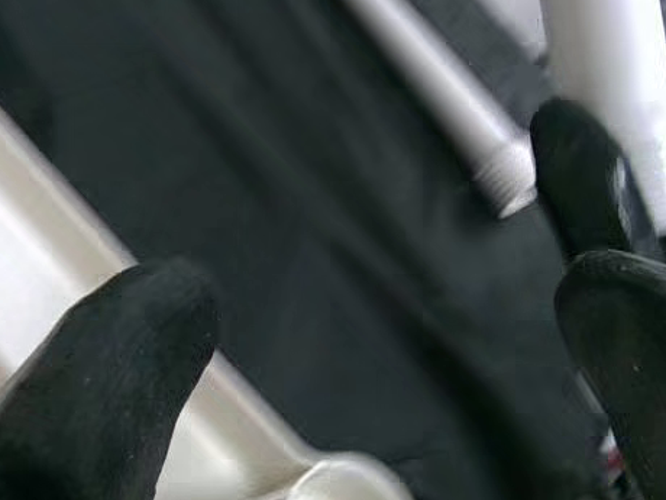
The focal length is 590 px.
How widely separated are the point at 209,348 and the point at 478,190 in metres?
0.352

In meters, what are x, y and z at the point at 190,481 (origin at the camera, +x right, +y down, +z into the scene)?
(-0.049, 0.080, 0.203)

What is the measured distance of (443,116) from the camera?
43.4 centimetres

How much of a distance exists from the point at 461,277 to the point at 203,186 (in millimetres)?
168

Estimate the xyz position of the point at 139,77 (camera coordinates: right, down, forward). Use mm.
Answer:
(-105, -94, 319)

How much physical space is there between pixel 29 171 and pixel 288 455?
0.156 meters

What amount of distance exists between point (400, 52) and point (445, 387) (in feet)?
0.850

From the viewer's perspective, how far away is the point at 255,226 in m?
0.301

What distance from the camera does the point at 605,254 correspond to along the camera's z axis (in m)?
0.096

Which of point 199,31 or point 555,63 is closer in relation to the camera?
point 555,63

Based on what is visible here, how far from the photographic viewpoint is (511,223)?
1.401 feet

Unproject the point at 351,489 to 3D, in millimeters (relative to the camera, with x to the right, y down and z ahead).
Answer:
(7, 94, 230)

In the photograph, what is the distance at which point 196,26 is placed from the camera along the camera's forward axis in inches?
14.74

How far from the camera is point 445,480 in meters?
0.270

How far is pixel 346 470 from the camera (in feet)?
0.756

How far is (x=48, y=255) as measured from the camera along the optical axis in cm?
22.6

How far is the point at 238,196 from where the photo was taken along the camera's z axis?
1.009 feet

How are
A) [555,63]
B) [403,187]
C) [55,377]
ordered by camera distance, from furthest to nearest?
1. [403,187]
2. [555,63]
3. [55,377]

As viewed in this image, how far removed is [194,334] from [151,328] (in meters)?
0.015

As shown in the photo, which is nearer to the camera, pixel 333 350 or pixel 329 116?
pixel 333 350

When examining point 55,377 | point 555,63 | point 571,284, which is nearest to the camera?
point 55,377

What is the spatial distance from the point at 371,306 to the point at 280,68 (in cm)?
18.3

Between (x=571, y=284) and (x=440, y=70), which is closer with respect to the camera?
(x=571, y=284)
